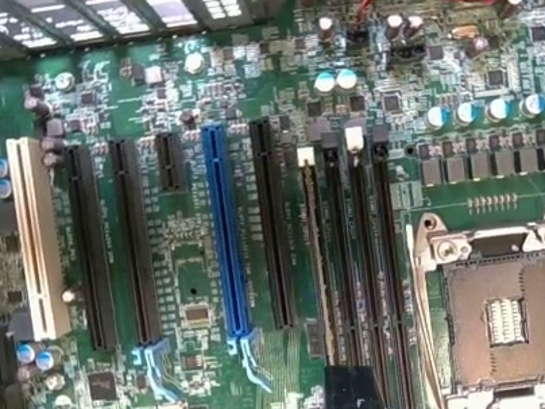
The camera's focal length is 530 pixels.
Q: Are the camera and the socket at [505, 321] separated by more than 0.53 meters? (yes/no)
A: No.
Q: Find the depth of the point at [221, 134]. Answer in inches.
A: The camera is 9.0 inches from the point at [221, 134].
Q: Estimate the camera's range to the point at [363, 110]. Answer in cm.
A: About 23.2 centimeters from the camera.
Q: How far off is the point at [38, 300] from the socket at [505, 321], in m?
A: roughly 0.201 meters
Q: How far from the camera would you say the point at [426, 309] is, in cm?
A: Estimated at 22.7 centimeters.
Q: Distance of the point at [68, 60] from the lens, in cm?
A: It's 24.5 centimeters away.
